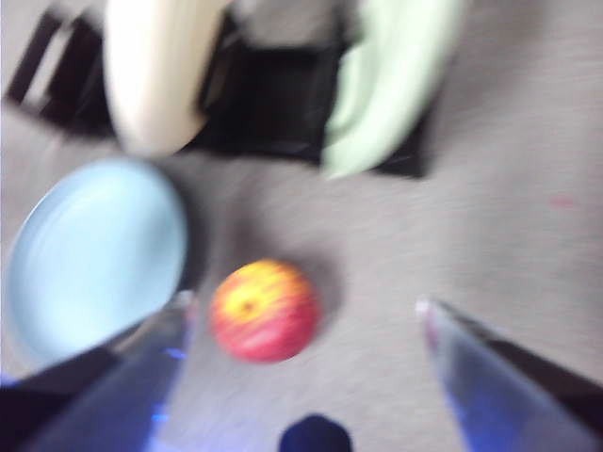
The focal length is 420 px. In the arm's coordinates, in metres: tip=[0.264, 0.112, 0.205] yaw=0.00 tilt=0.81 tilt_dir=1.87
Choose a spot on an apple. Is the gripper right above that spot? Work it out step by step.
Apple: at (265, 312)
Spot straight below the gripper: (385, 361)
Gap right in the image ≈ -0.068 m
Gap up in the image ≈ 0.026 m
Image right, in the arm's axes = (cos(yaw), sin(yaw)) = (cos(0.00), sin(0.00)) = (1.000, 0.000)
Image up, in the arm's axes = (-sin(yaw), cos(yaw)) = (0.000, 1.000)
Move = gap right × image right + gap up × image up = -0.068 × (1.000, 0.000) + 0.026 × (0.000, 1.000) = (-0.068, 0.026) m
New position = tip + move = (0.264, 0.112) + (-0.068, 0.026) = (0.196, 0.138) m
Distance to move = √((-0.068)² + 0.026²) = 0.073 m
Lined up (within 0.02 m)? 0.073 ≥ 0.02, so no
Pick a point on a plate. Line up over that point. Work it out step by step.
Plate: at (95, 255)
Spot straight below the gripper: (385, 361)
Gap right in the image ≈ -0.272 m
Gap up in the image ≈ 0.102 m
Image right, in the arm's axes = (cos(yaw), sin(yaw)) = (cos(0.00), sin(0.00)) = (1.000, 0.000)
Image up, in the arm's axes = (-sin(yaw), cos(yaw)) = (0.000, 1.000)
Move = gap right × image right + gap up × image up = -0.272 × (1.000, 0.000) + 0.102 × (0.000, 1.000) = (-0.272, 0.102) m
New position = tip + move = (0.264, 0.112) + (-0.272, 0.102) = (-0.008, 0.214) m
Distance to move = √((-0.272)² + 0.102²) = 0.290 m
Lined up before moving (within 0.02 m)? 0.290 ≥ 0.02, so no
